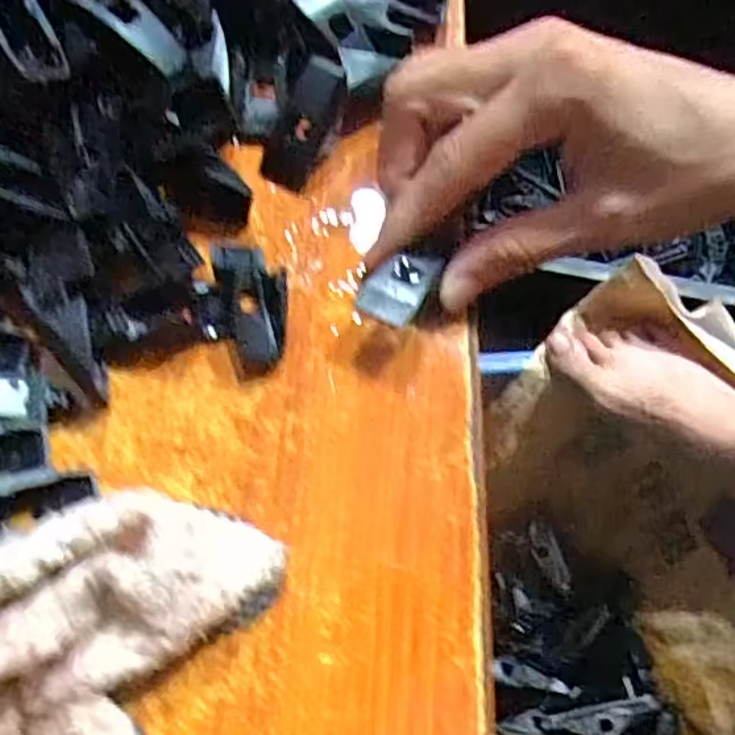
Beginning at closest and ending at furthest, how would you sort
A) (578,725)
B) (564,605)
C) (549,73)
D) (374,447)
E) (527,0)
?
1. (549,73)
2. (374,447)
3. (578,725)
4. (564,605)
5. (527,0)

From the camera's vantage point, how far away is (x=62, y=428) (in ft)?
0.76

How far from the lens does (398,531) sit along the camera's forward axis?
21.9 cm

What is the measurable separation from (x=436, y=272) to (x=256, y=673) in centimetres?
12.4

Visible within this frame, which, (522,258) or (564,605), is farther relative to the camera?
(564,605)

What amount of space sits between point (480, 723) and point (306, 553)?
0.205 feet

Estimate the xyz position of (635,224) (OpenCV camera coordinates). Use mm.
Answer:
(77, -41, 224)

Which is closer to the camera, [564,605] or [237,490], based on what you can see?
[237,490]

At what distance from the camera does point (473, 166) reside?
22.2 cm

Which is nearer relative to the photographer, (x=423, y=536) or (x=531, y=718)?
(x=423, y=536)

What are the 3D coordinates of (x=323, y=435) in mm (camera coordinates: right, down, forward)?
(-13, 20, 231)

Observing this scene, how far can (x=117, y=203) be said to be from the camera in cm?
24.3

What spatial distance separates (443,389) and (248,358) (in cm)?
6.0

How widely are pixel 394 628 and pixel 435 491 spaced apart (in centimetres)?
3.9

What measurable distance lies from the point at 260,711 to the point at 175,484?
0.07 meters

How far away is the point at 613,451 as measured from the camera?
2.006 feet

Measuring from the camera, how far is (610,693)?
56.8 centimetres

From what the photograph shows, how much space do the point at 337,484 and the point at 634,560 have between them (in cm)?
45.6

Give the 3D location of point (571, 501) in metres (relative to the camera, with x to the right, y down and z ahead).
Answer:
(0.165, 0.108, 0.632)

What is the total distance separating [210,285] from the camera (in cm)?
24.7

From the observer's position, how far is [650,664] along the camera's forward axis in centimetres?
58.3

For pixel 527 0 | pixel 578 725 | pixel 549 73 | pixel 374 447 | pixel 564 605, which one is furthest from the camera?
pixel 527 0

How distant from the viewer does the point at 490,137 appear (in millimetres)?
218
